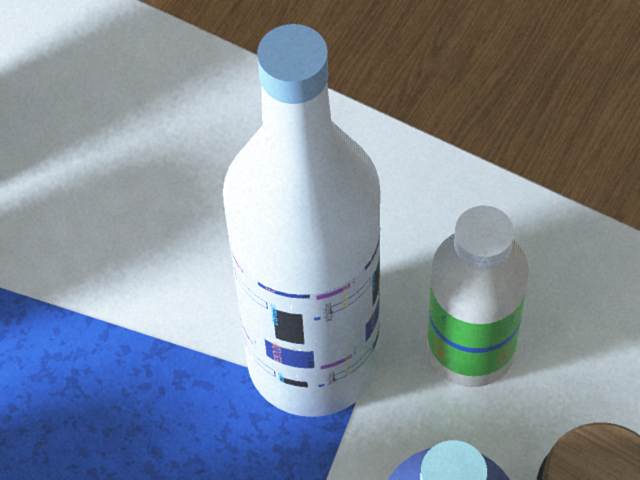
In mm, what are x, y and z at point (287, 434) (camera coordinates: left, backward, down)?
(18, -993, 109)

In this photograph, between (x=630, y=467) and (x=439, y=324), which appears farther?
(x=439, y=324)

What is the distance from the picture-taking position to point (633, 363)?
1.010 meters

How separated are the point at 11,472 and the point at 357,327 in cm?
21.9

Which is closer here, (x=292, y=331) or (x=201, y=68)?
(x=292, y=331)

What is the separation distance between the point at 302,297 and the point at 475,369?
0.155 metres

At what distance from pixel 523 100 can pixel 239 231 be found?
4.038 feet

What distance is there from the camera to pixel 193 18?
2.102 m

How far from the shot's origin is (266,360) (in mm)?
952

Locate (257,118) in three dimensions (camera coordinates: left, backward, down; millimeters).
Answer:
(39, -1098, -76)

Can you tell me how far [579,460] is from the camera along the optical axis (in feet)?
2.867

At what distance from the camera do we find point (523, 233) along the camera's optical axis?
1.053 m

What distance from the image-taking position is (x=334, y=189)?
0.818 meters

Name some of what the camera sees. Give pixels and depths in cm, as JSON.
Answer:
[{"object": "bottle", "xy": [476, 299], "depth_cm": 91.8}]

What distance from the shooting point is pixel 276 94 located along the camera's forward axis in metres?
0.758

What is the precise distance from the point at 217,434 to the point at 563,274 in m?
0.224

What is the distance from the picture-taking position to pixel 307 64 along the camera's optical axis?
751 millimetres
